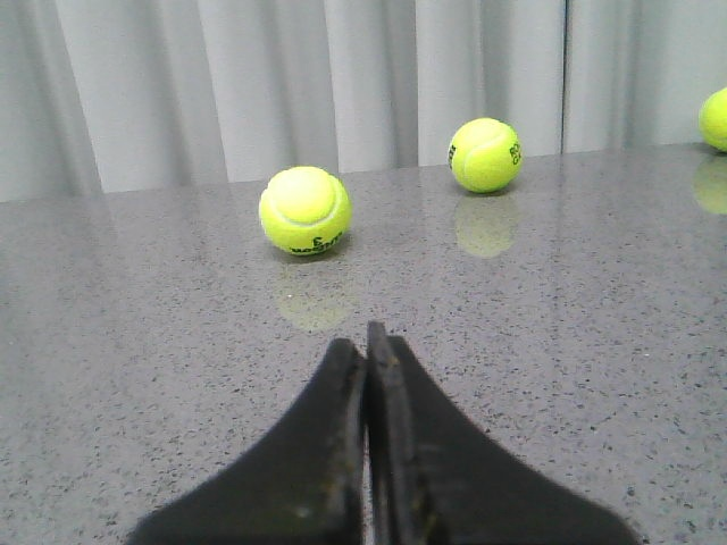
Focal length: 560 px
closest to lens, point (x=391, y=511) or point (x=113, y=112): point (x=391, y=511)
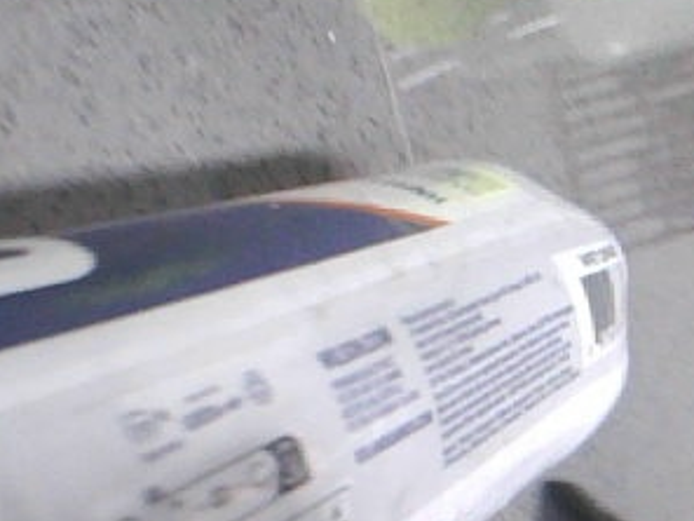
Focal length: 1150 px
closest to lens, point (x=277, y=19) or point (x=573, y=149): point (x=277, y=19)
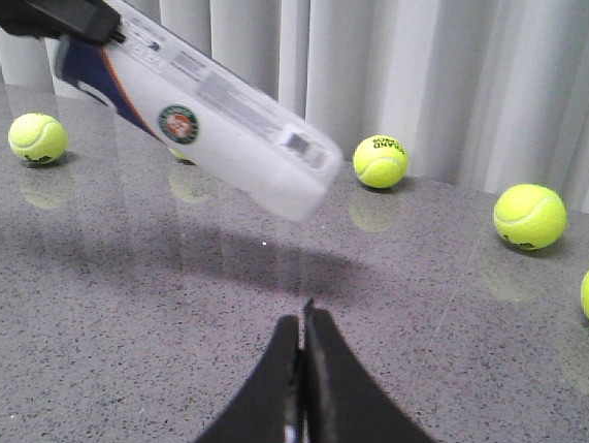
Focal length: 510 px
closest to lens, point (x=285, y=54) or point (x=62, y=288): point (x=62, y=288)
